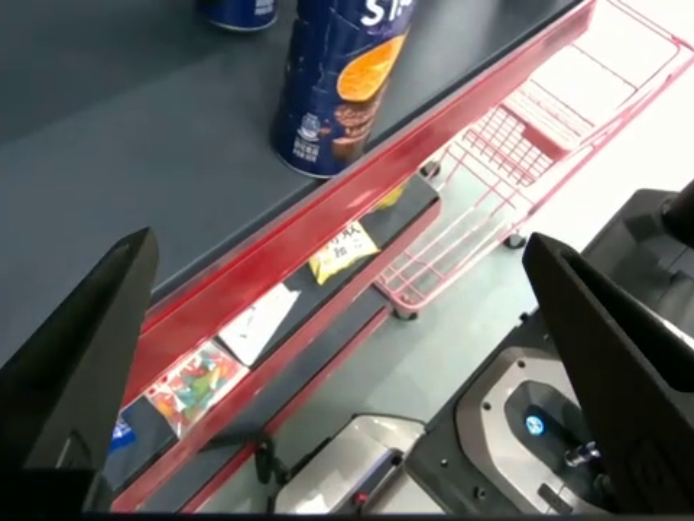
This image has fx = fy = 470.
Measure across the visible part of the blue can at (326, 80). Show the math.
True span ≈ 5.9 cm
Endpoints: (285, 71), (382, 92)
Span in the image = √((382 - 285)² + (92 - 71)²) = 99 px
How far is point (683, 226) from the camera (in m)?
0.518
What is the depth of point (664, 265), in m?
0.514
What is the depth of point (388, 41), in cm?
24.9
